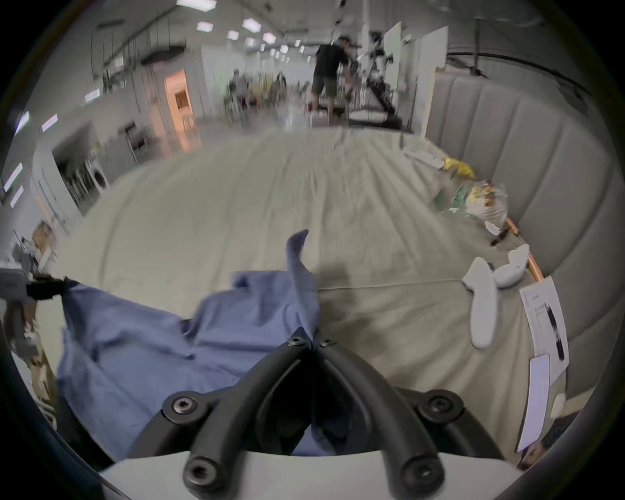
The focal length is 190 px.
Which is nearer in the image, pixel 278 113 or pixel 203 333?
pixel 203 333

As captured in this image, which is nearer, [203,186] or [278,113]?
[203,186]

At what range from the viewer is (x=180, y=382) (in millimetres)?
137

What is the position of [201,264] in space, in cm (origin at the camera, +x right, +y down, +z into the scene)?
(-17.7, 2.3, 25.8)

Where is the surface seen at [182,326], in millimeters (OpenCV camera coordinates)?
(-164, 97, 182)

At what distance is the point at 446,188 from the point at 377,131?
513 millimetres

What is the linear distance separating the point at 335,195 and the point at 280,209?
0.111 meters

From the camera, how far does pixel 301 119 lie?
3.078m

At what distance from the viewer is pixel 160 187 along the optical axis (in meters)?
0.470

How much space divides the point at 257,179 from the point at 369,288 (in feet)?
1.167

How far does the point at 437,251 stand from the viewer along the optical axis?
25.3cm

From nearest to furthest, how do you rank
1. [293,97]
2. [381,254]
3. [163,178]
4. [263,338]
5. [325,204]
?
[263,338], [381,254], [325,204], [163,178], [293,97]

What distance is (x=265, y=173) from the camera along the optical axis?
16.88 inches

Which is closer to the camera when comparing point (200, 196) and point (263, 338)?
point (263, 338)

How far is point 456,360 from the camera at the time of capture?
14.9cm

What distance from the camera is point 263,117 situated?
3580 mm

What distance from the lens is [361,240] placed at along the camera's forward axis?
10.82 inches

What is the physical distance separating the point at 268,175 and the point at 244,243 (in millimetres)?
224

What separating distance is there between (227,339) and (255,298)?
2.28 inches

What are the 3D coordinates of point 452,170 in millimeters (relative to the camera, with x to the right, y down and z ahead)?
(411, -234, 407)

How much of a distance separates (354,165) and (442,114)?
52.7cm

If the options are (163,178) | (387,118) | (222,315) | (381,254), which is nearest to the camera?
(222,315)

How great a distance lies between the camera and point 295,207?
33.3 centimetres
